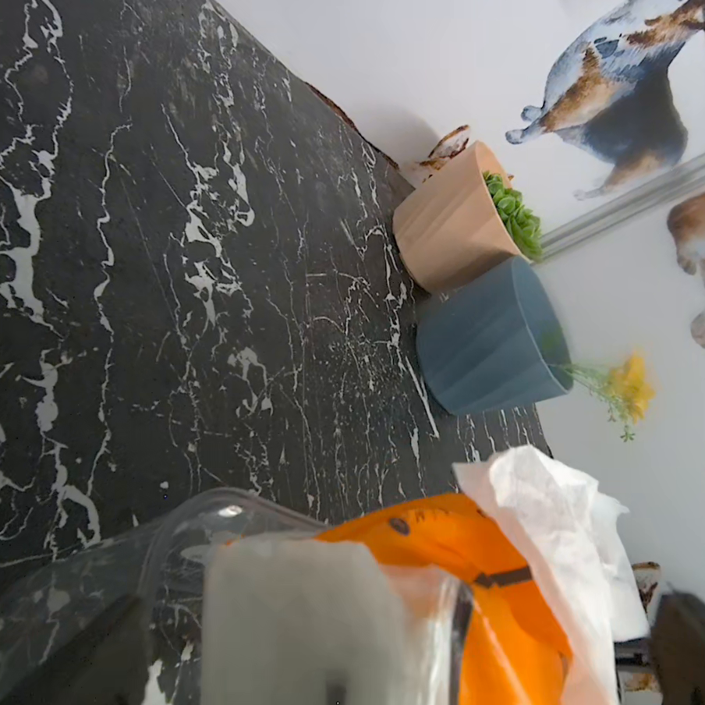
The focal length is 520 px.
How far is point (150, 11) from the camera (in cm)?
37.5
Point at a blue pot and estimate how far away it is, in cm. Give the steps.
Pixel: (491, 345)
Edge pixels: (469, 283), (511, 407)
Size in the image = √((511 − 469)² + (407 − 283)²) = 131 px
Real size ≈ 11.8 cm
Depth = focal length × real size / size in the image = 520 × 11.8 / 131 = 46.8 cm
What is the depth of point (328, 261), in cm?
45.6
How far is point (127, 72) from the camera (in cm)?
33.2
